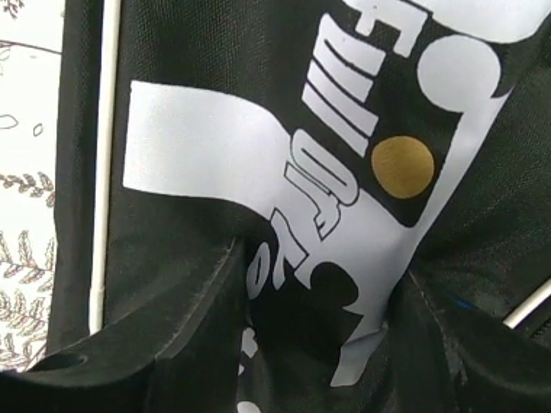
**Question:** In the actual world, point (511, 31) is how far from point (142, 284)? No need to be exact.
**Answer:** 11cm

**Question:** What is the depth value of point (142, 284)? No need to be exact.
**Answer:** 16cm

**Question:** What distance is point (26, 29) from the camera at? No need to be exact.
**Answer:** 14cm

**Question:** ok so point (515, 57) and point (324, 263), which one is further away from the camera in this shot
**Answer:** point (324, 263)

**Question:** How far does point (511, 31) lie from the point of view of this shot? No need to be exact.
**Answer:** 10cm

